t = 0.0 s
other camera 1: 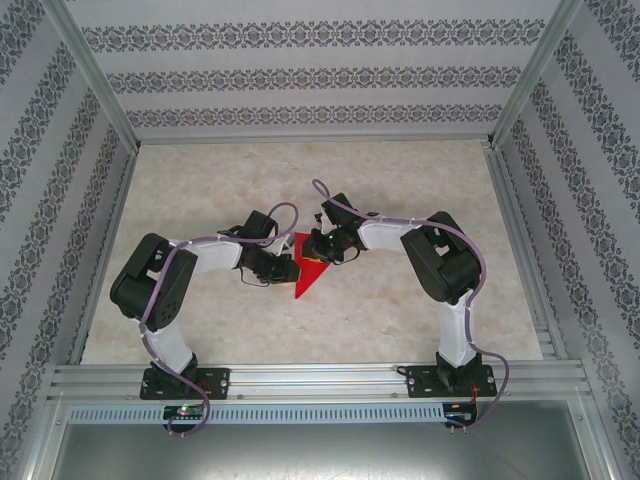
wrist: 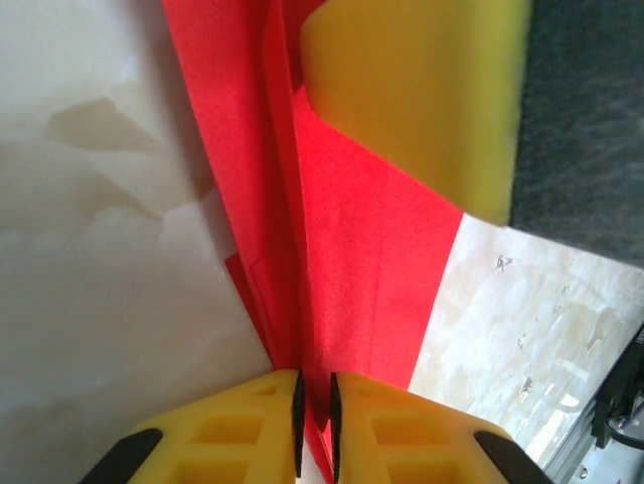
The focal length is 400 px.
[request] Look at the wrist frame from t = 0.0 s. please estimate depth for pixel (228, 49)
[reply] Approximately 6.3cm.
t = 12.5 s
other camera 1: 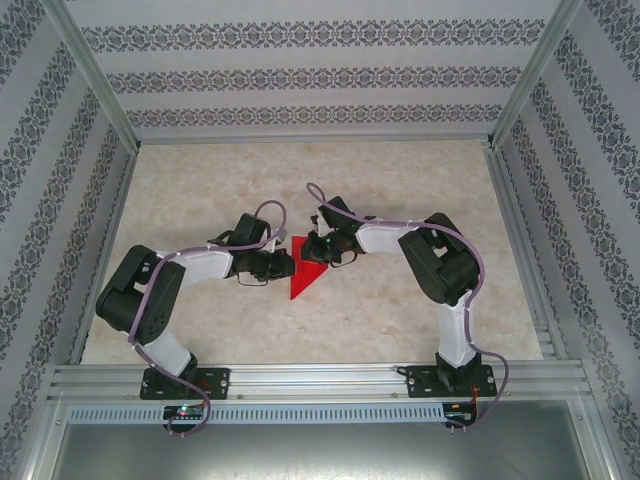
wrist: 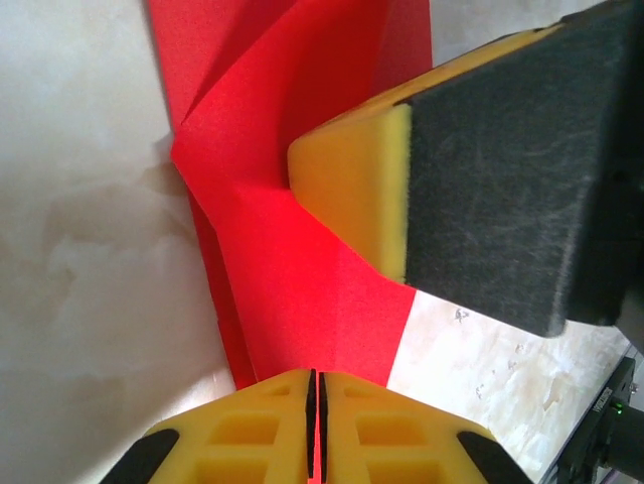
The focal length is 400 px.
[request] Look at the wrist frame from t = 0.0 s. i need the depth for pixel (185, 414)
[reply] Approximately 6.9cm.
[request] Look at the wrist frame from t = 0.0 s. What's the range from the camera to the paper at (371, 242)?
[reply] Approximately 9.9cm.
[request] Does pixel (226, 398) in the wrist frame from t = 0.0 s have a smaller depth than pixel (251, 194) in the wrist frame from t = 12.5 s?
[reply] Yep.
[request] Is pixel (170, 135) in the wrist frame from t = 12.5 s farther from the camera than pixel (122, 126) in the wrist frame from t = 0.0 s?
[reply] Yep.
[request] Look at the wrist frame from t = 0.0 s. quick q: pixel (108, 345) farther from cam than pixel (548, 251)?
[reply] Nope.
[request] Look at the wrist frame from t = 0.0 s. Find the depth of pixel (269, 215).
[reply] Approximately 7.7cm.
